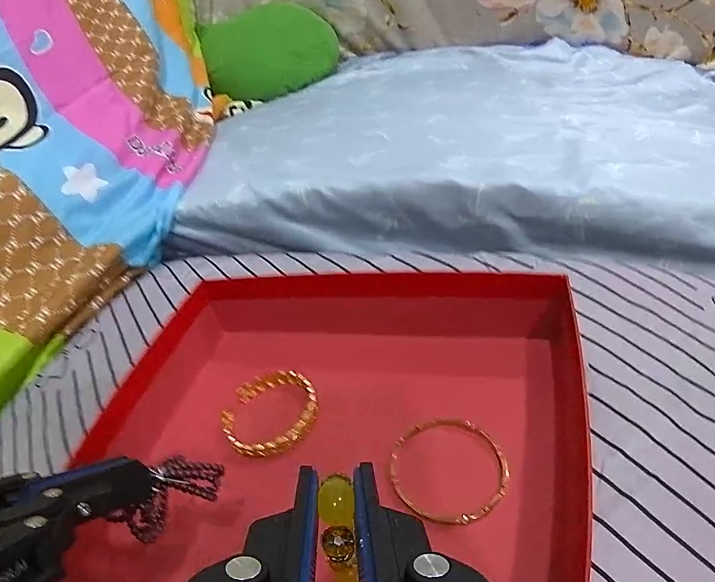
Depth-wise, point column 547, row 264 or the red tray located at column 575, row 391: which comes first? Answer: The red tray located at column 575, row 391
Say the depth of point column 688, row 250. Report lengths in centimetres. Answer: 30.8 centimetres
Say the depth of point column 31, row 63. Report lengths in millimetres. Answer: 449 millimetres
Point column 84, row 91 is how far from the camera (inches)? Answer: 20.9 inches
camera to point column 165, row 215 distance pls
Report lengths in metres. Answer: 0.493 metres
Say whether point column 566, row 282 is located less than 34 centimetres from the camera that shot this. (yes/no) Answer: Yes
